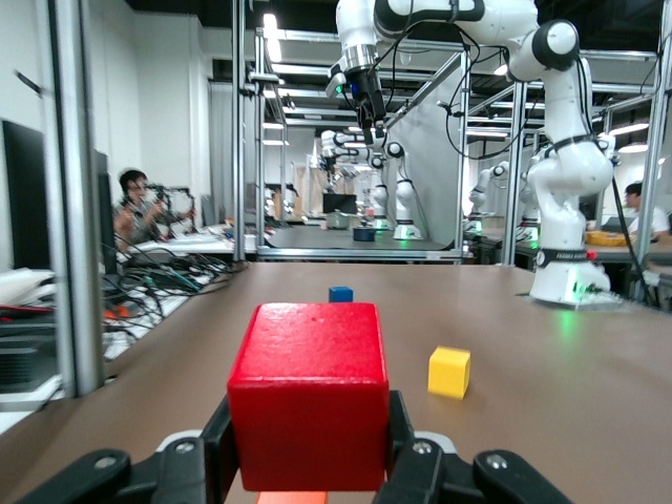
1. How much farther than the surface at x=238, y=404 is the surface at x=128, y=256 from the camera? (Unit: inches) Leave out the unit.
51
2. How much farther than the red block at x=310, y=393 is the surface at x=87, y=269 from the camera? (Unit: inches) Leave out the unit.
15
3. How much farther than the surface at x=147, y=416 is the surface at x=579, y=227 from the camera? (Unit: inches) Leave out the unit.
23
